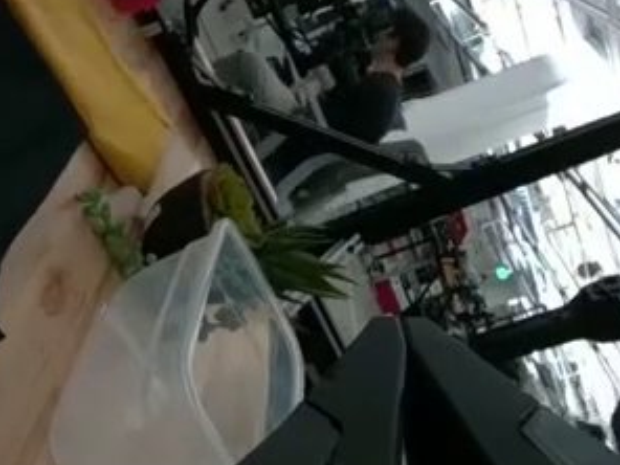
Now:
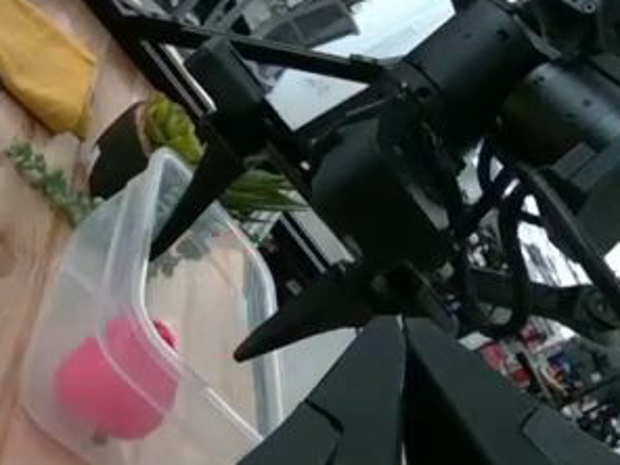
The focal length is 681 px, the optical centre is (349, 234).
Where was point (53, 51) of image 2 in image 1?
[134, 108]
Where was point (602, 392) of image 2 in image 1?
out of view
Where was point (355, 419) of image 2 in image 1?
on the gripper
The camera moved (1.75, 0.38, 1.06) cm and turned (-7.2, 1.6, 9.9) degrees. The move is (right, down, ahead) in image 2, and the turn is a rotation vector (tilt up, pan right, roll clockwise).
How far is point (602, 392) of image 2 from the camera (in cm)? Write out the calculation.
In image 1: out of view, so can't triangulate
Depth by eye ≈ 338.9 cm
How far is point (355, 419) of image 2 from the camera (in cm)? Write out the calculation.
In image 1: it moves with the camera, so can't triangulate
Depth by eye ≈ 7.0 cm
